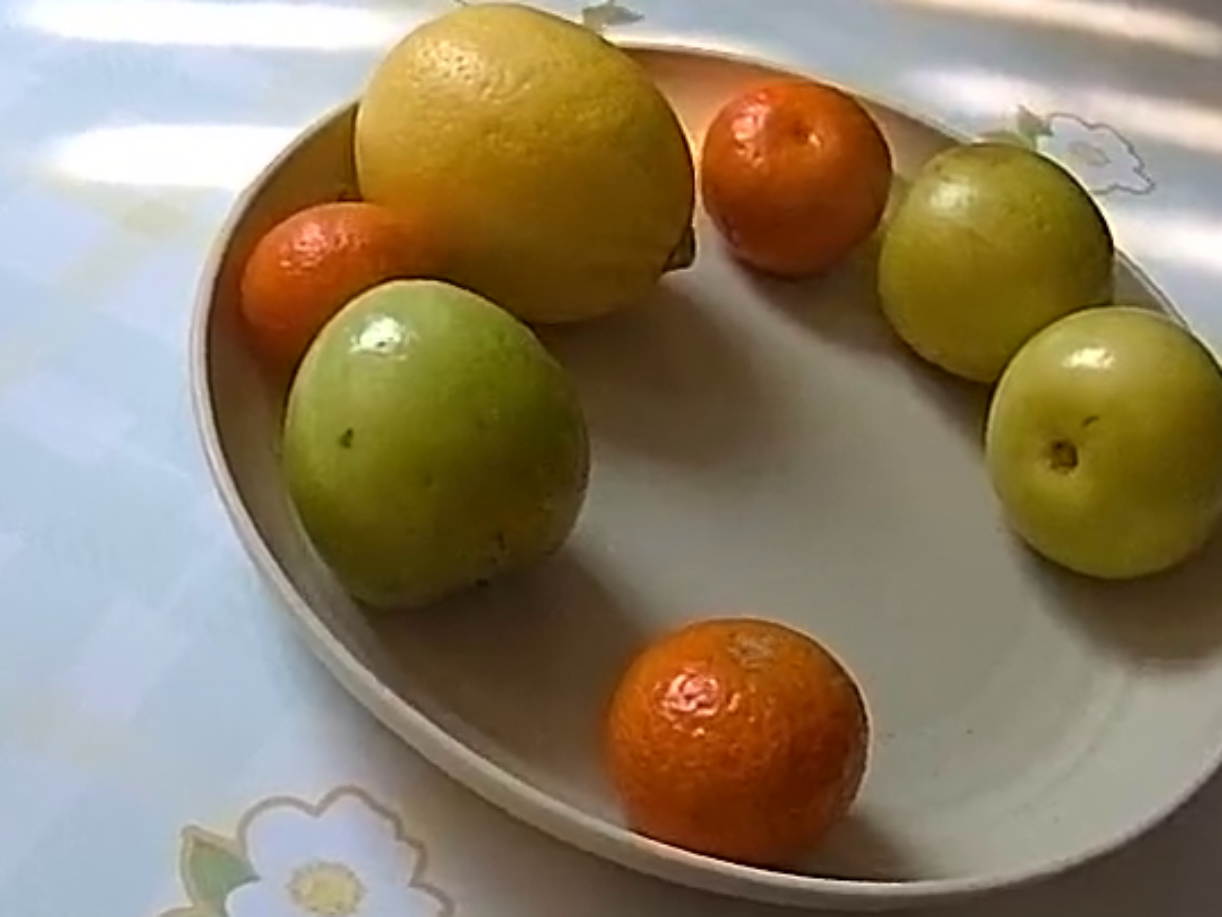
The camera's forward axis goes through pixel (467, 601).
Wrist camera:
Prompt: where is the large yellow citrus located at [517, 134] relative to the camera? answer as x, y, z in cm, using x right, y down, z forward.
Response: [1.6, -7.9, 27.6]

